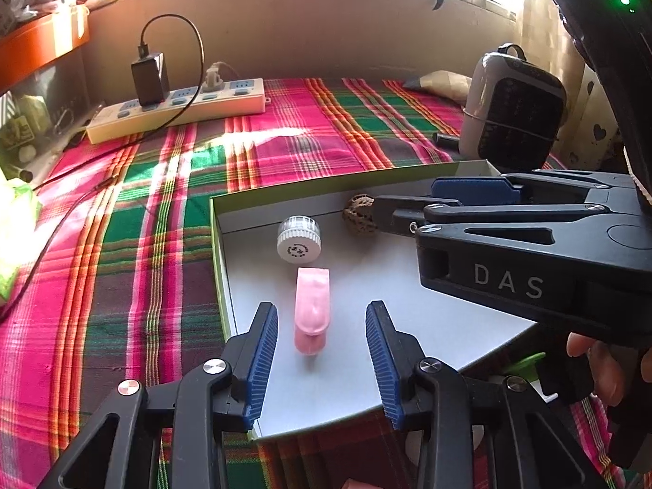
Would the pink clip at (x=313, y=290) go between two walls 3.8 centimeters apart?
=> Yes.
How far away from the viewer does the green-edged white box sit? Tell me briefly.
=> I'd say 13.7 centimeters.
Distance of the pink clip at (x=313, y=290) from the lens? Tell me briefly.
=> 15.3 centimeters.
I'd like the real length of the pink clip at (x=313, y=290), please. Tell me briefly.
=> 4.8 centimeters.
